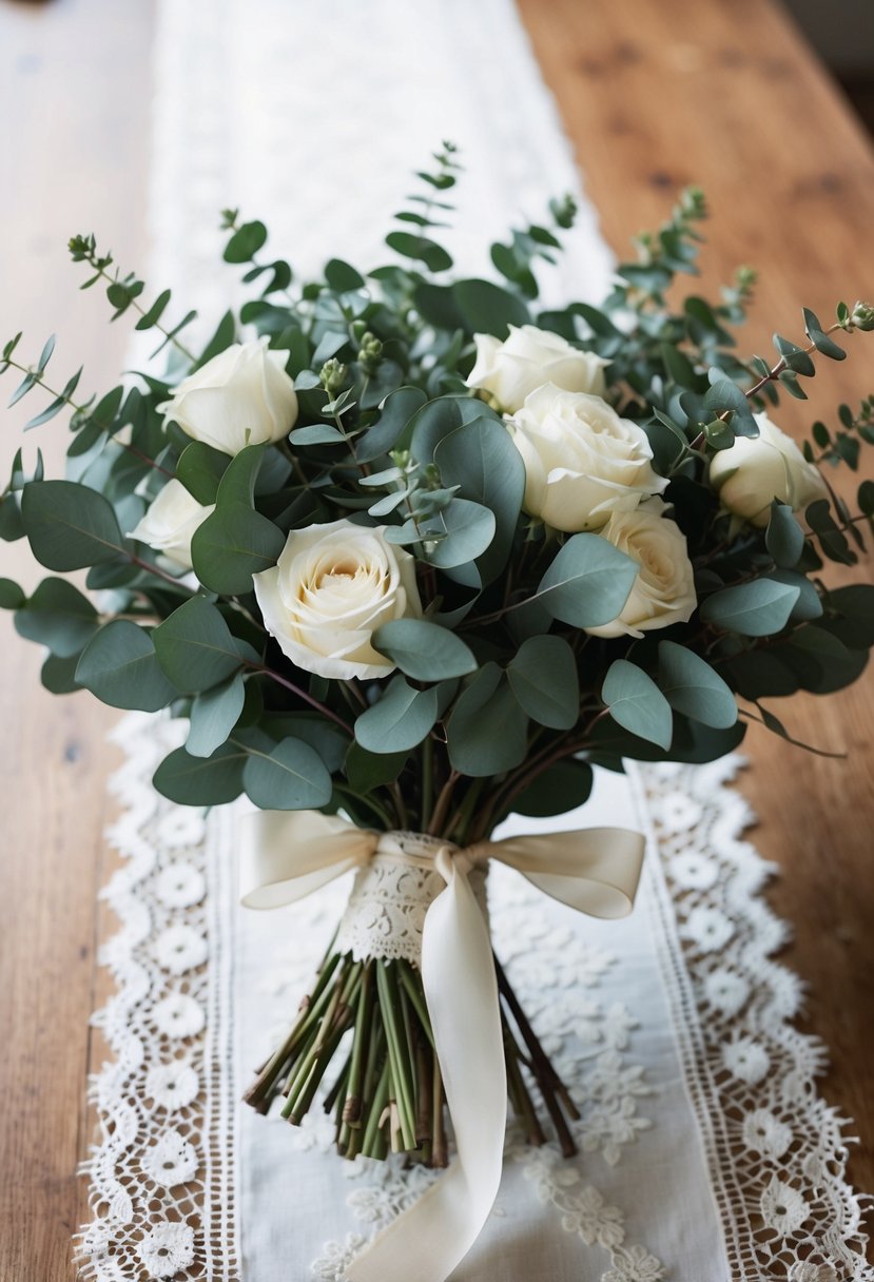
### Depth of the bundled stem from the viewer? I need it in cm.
about 91.7 centimeters

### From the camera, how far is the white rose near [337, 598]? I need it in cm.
about 80.2 centimeters

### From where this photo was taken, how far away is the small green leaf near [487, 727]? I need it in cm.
about 81.7 centimeters

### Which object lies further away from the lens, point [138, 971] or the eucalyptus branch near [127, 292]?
point [138, 971]

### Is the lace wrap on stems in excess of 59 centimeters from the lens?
yes

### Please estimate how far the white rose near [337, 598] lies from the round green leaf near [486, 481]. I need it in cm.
about 8.4 centimeters

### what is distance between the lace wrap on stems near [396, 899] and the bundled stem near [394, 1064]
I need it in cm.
about 8.0 centimeters

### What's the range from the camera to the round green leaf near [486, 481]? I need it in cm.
about 82.1 centimeters

